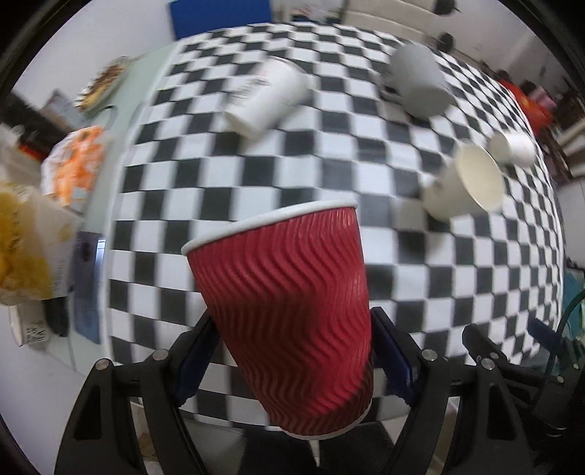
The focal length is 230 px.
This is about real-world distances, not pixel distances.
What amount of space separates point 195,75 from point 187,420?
51.6cm

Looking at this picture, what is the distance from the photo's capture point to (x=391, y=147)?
9.82 inches

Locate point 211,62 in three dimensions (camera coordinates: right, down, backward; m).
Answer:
(-0.145, -0.323, -0.271)

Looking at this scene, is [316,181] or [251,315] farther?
[316,181]

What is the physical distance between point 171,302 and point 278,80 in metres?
0.273

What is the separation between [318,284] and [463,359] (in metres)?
0.302

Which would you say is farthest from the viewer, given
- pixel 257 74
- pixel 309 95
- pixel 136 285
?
pixel 309 95

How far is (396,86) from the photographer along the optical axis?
216mm

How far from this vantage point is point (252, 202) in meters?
0.237

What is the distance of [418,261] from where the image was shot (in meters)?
0.231

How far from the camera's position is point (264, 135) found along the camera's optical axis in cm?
24.9

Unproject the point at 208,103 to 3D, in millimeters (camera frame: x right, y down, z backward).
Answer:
(-122, -207, -257)

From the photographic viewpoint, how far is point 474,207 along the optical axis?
0.162 meters

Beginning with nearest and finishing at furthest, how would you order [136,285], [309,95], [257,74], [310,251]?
[310,251], [257,74], [136,285], [309,95]

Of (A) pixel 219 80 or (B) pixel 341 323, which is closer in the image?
(B) pixel 341 323

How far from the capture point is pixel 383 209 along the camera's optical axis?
0.781 ft

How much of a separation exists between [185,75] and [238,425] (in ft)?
1.736

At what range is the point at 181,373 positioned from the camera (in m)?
0.068

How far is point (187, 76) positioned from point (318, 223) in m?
0.395

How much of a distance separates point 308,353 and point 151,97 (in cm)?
43.3

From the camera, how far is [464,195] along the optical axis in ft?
0.533

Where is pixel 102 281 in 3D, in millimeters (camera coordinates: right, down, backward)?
(-263, 46, -221)

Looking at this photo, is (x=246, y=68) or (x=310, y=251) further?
(x=246, y=68)
